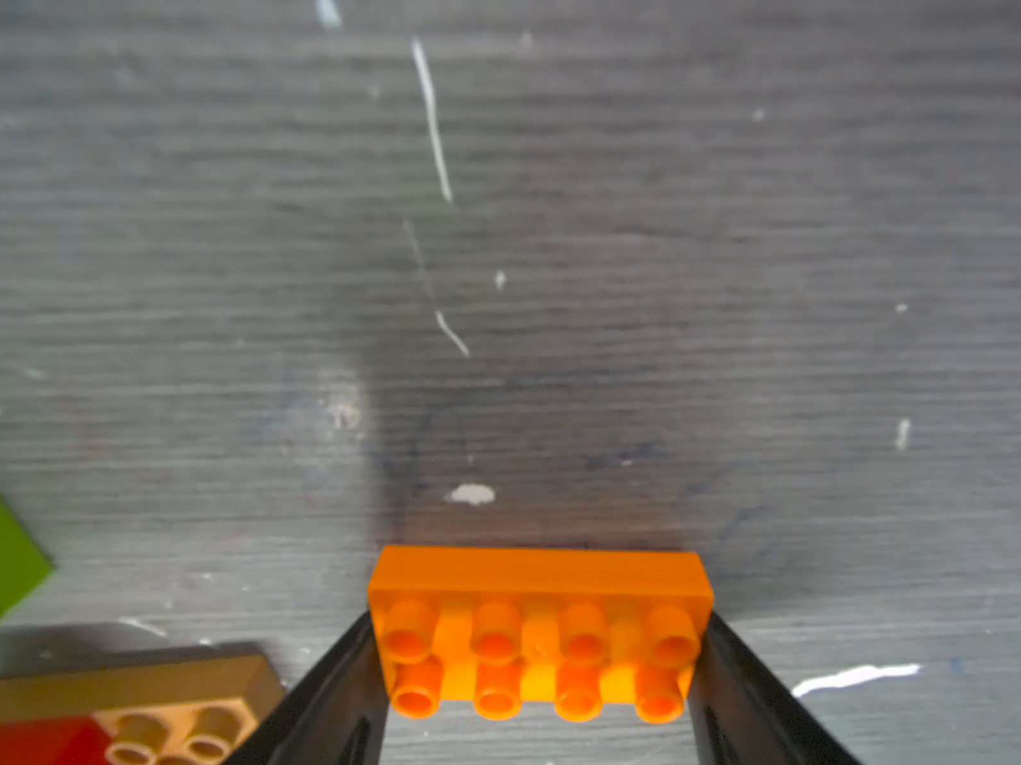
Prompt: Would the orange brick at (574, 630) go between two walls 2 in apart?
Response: yes

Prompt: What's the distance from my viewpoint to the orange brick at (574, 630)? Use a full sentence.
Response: Relative to the camera, the orange brick at (574, 630) sits at a depth of 3.1 in.

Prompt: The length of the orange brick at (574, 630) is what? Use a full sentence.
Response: In the real world, the longest dimension of the orange brick at (574, 630) is about 2.3 in.

